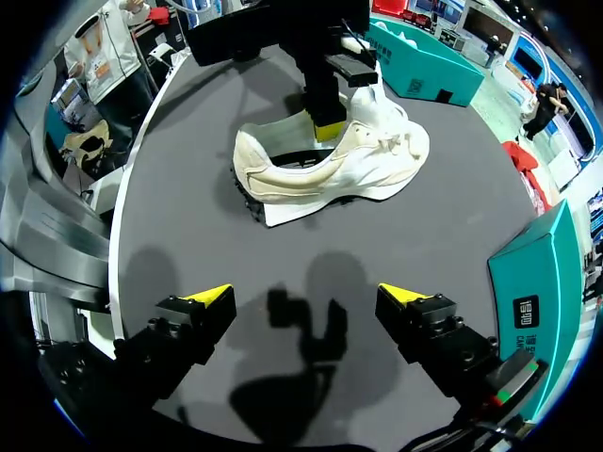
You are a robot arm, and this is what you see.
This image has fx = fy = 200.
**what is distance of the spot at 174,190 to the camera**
272 mm.

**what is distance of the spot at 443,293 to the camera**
214 mm.

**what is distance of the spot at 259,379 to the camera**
174 mm.

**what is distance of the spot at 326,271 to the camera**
229 mm.

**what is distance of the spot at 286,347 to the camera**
194 mm.

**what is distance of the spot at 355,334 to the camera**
199 mm.

